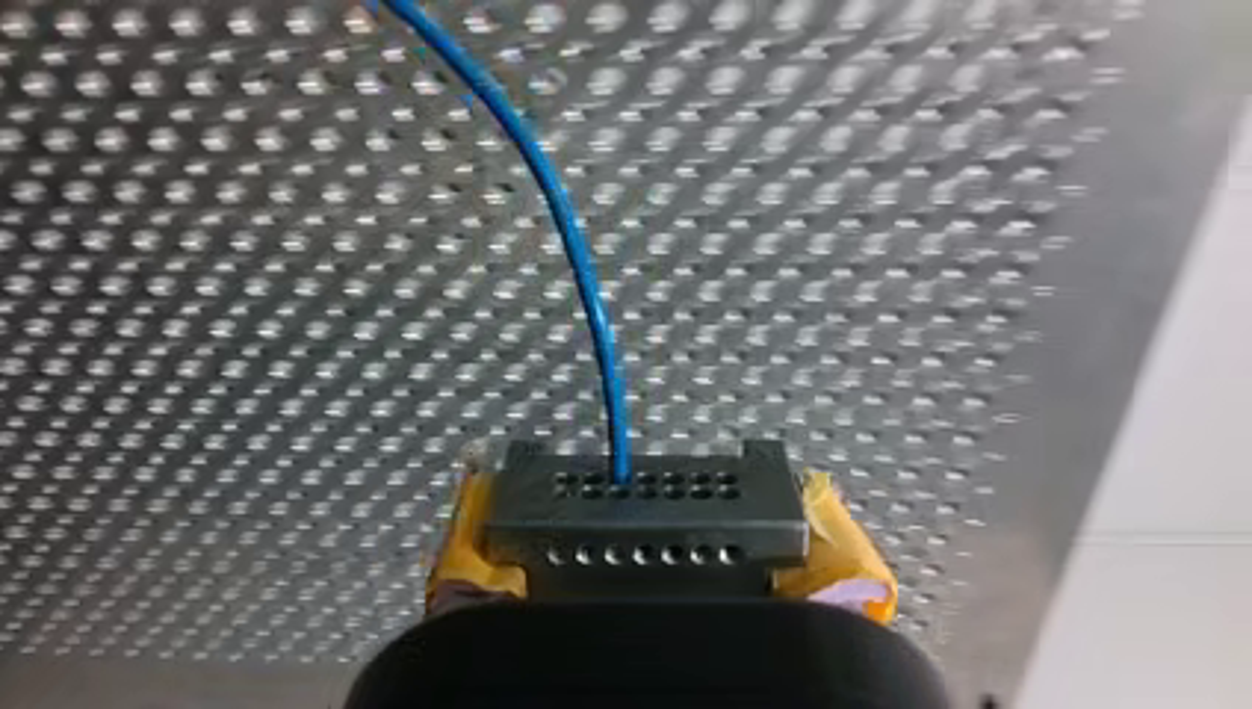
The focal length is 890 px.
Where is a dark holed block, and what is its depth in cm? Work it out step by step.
Pixel: (689, 533)
Edges: (488, 522), (801, 518)
Apparent size = √((801 - 488)² + (522 - 518)²) = 313 px
True size ≈ 4.1 cm
Distance = focal length × true size / apparent size = 890 × 4.1 / 313 = 11.7 cm
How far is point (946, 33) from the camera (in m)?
0.29
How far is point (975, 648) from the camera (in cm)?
45.4
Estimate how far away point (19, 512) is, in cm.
43.8
